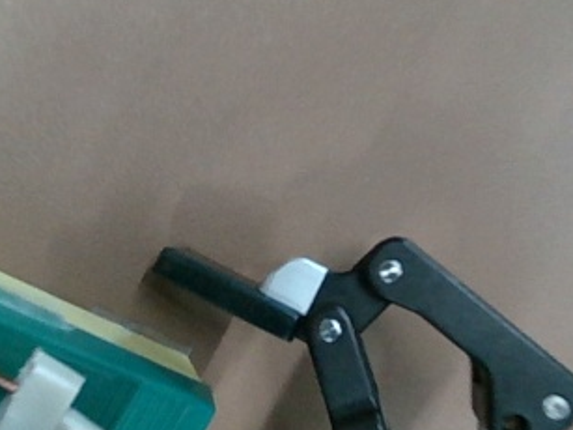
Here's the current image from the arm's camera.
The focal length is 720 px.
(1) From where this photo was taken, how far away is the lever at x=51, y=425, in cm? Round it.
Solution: 14cm
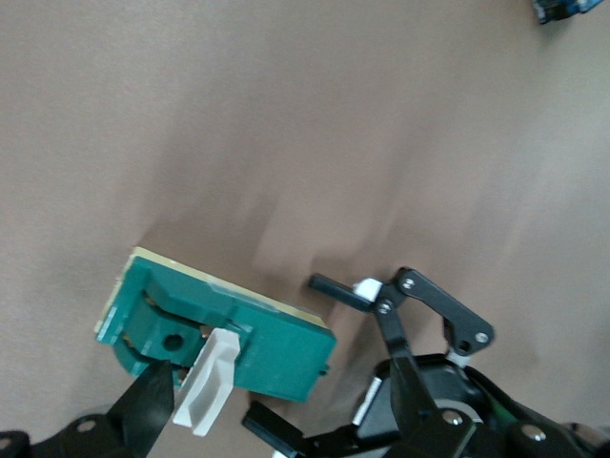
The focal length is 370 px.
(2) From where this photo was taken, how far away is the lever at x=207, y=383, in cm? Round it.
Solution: 14cm
